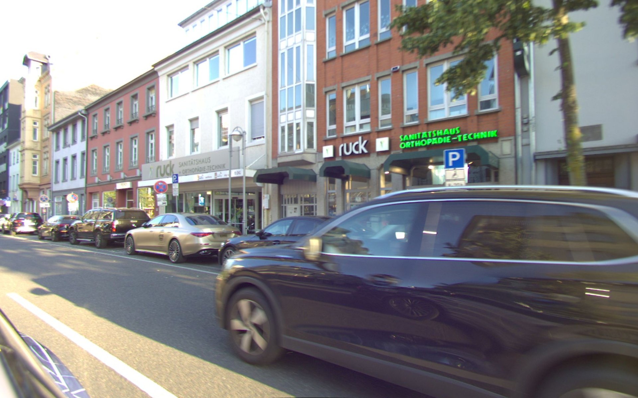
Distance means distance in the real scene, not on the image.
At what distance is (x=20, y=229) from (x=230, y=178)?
20.5m

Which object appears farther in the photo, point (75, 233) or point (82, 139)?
point (82, 139)

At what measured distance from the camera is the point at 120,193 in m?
23.4

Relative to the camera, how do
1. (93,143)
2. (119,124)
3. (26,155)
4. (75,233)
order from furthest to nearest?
1. (26,155)
2. (93,143)
3. (119,124)
4. (75,233)

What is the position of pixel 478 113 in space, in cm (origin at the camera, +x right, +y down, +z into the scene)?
(444, -221, 898)

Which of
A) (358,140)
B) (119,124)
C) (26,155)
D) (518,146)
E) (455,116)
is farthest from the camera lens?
(26,155)

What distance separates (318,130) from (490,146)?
5.83 m

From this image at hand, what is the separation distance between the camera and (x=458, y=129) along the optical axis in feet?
30.4

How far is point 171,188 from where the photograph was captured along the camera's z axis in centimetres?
1464

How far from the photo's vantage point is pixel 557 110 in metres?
7.91

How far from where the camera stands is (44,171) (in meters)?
35.1

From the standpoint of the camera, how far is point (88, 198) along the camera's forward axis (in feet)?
88.0

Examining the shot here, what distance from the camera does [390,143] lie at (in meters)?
10.4

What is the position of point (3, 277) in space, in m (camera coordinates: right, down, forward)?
(-6.86, 1.72, 7.32)

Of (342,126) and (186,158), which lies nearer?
(342,126)

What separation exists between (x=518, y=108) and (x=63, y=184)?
3606 centimetres

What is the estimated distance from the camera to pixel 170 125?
19.1 meters

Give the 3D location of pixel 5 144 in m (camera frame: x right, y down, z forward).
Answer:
(-42.66, -7.17, 45.90)

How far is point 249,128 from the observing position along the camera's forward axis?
14950mm

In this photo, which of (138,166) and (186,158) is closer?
(186,158)

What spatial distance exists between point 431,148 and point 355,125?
2.81 m

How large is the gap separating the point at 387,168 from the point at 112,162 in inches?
890

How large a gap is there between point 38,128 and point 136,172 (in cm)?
2392
